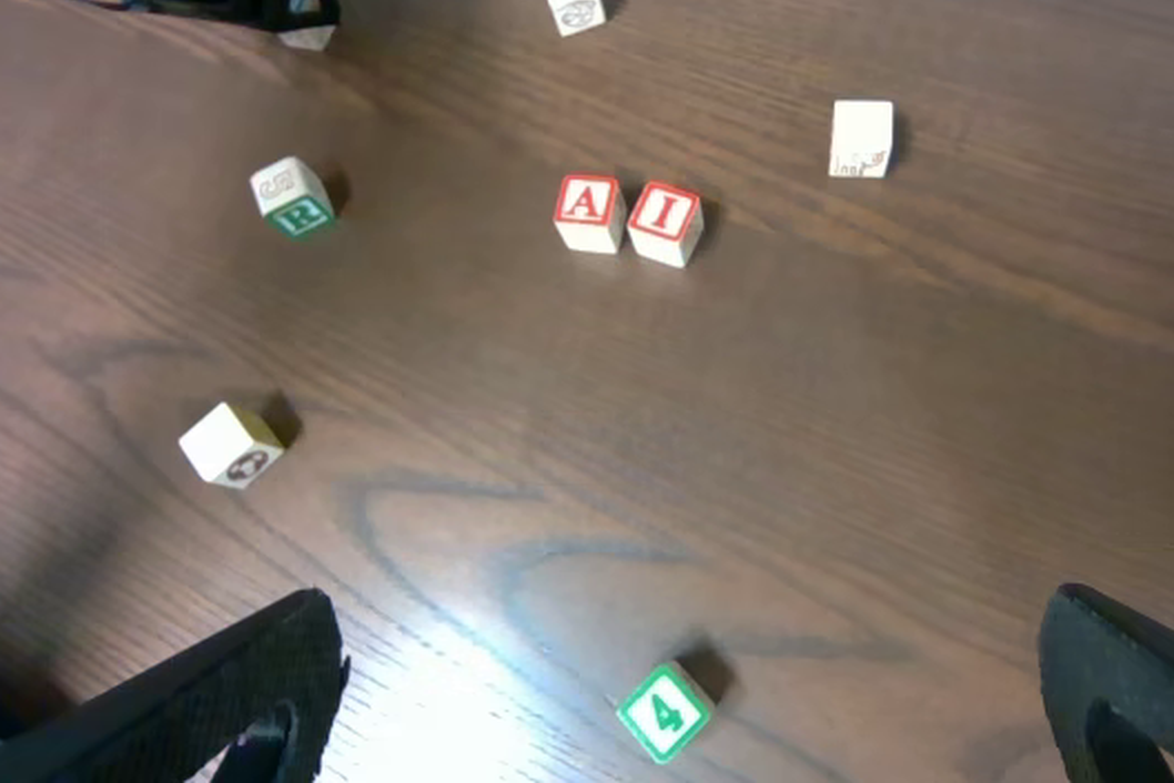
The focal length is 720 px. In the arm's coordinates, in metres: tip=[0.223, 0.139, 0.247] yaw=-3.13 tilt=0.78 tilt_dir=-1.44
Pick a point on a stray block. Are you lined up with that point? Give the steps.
Stray block: pixel (669, 220)
Where the gripper would land if it went straight down: (749, 641)
Gap right in the image ≈ -0.034 m
Gap up in the image ≈ 0.205 m
Image right, in the arm's axes = (cos(yaw), sin(yaw)) = (cos(-3.13), sin(-3.13)) = (-1.000, -0.012)
Image up, in the arm's axes = (-sin(yaw), cos(yaw)) = (0.012, -1.000)
Move = gap right × image right + gap up × image up = -0.034 × (-1.000, -0.012) + 0.205 × (0.012, -1.000) = (0.036, -0.205) m
Target = tip + move = (0.223, 0.139) + (0.036, -0.205) = (0.259, -0.066) m
Distance to move = √(0.036² + (-0.205)²) = 0.208 m
Lined up (within 0.02 m)? 0.208 ≥ 0.02, so no
